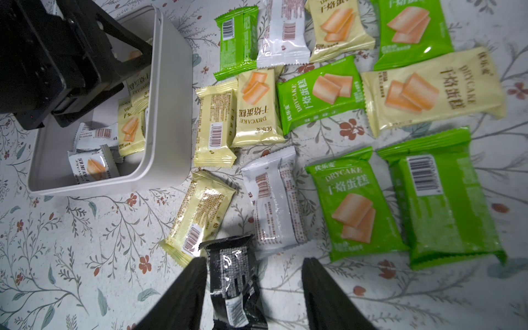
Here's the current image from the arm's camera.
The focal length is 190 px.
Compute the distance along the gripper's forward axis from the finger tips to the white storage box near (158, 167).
I'd say 3.5 in.
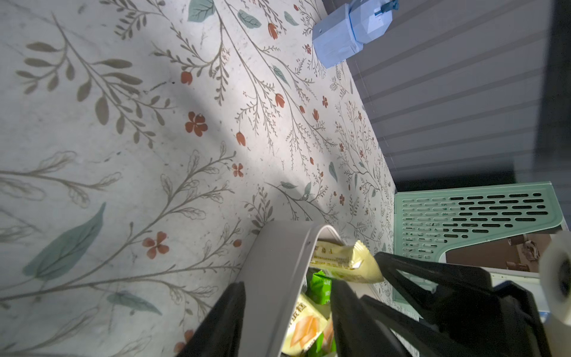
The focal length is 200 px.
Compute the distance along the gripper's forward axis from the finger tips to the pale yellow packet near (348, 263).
I'd say 1.9 in.
